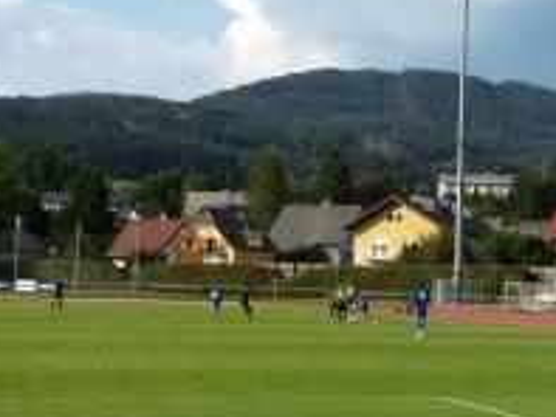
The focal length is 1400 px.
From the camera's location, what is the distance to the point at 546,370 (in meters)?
30.9

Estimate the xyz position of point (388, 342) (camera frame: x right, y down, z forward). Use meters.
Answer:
(3.45, 4.20, 43.88)

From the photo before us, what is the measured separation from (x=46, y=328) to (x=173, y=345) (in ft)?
38.0

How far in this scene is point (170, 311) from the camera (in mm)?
72577

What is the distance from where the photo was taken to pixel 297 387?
24974 mm

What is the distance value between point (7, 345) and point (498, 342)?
1564 centimetres

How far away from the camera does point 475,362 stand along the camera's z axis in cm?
3388

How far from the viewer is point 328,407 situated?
2118 cm

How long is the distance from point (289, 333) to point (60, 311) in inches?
895

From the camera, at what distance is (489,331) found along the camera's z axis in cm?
5495

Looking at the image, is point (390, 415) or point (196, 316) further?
point (196, 316)

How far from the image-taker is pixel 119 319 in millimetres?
59812

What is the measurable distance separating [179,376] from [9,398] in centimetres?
562

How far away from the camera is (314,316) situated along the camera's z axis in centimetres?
6854

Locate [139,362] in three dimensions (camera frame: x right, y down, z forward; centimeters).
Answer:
(-302, 341, 3188)

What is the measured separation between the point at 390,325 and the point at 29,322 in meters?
14.8

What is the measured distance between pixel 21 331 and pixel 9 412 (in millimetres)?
27795

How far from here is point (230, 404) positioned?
21530mm

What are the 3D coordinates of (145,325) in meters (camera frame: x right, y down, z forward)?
(-4.95, 4.43, 54.40)
